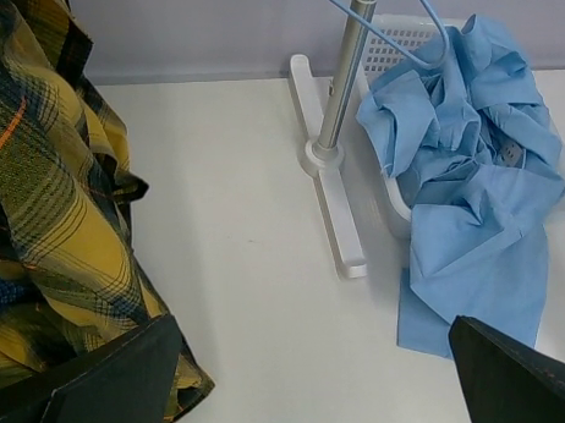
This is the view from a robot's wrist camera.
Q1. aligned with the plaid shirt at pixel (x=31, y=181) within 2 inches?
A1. no

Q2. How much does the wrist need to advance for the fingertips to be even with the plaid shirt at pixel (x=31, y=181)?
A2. About 3.1 inches, forward only.

